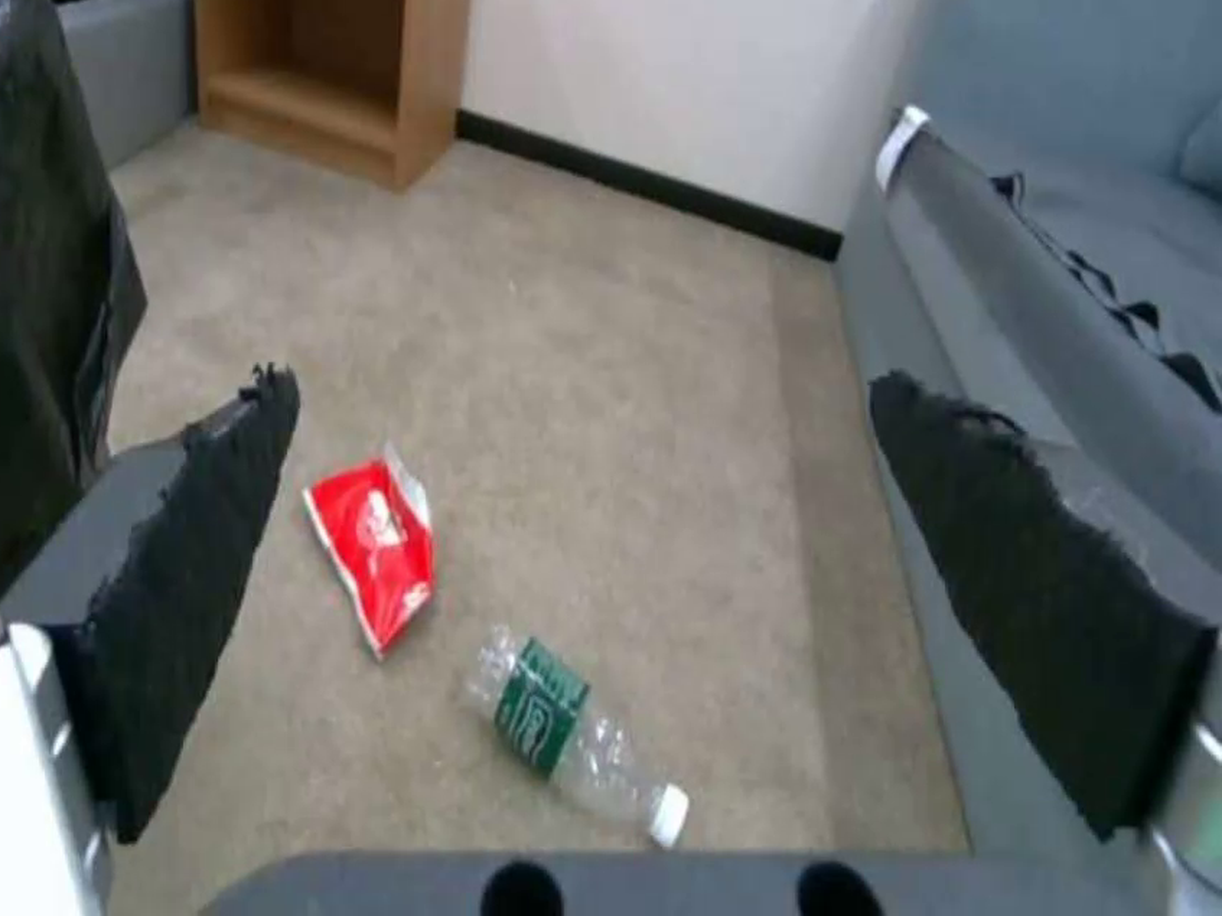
Question: Can you estimate how wide the red snack packet actually is?
Answer: 0.087 meters

Question: Tell me the actual length of the red snack packet.
Answer: 0.146 meters

Question: Ranking the green label and the red snack packet by distance from the camera, which comes out farther?
Answer: the red snack packet

